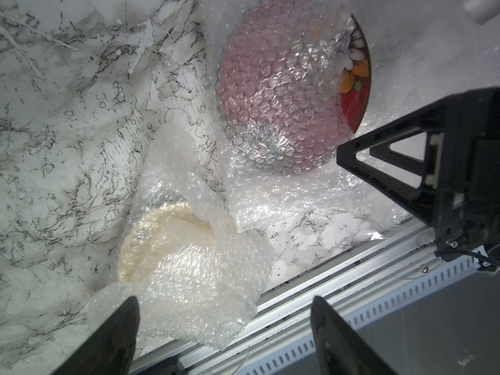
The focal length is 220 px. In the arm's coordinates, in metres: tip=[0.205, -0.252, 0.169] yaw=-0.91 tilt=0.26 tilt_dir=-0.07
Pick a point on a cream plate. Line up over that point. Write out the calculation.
Cream plate: at (157, 241)
Where the gripper would land: (195, 191)
Offset right in the image ≈ -0.043 m
Offset up in the image ≈ -0.042 m
Image right, in the arm's axes = (cos(yaw), sin(yaw)) = (cos(-0.91), sin(-0.91)) = (0.614, -0.790)
Image up, in the arm's axes = (-sin(yaw), cos(yaw)) = (0.790, 0.614)
Move = offset right · image right + offset up · image up = -0.043 · (0.614, -0.790) + (-0.042) · (0.790, 0.614) = (-0.060, 0.008) m
Goal = tip + move = (0.205, -0.252) + (-0.060, 0.008) = (0.145, -0.244) m
Length of the move = √((-0.060)² + 0.008²) = 0.061 m
Lined up before moving (within 0.02 m)? 0.061 ≥ 0.02, so no
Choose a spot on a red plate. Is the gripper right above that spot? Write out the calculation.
Red plate: at (286, 86)
Where the gripper would land: (195, 191)
Offset right in the image ≈ 0.090 m
Offset up in the image ≈ 0.102 m
Image right, in the arm's axes = (cos(yaw), sin(yaw)) = (cos(-0.91), sin(-0.91)) = (0.614, -0.790)
Image up, in the arm's axes = (-sin(yaw), cos(yaw)) = (0.790, 0.614)
Move = offset right · image right + offset up · image up = 0.090 · (0.614, -0.790) + 0.102 · (0.790, 0.614) = (0.136, -0.008) m
Goal = tip + move = (0.205, -0.252) + (0.136, -0.008) = (0.341, -0.260) m
Length of the move = √(0.136² + (-0.008)²) = 0.136 m
Lined up (within 0.02 m)? 0.136 ≥ 0.02, so no
